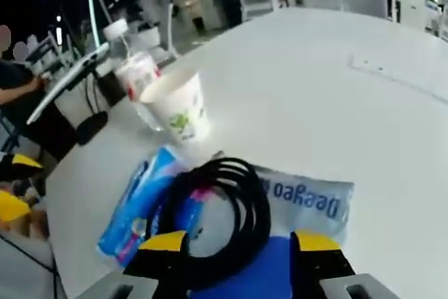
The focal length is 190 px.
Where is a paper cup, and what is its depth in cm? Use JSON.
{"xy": [173, 97], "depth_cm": 18.9}
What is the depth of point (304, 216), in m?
0.138
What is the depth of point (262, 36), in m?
0.482
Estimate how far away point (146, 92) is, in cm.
21.6
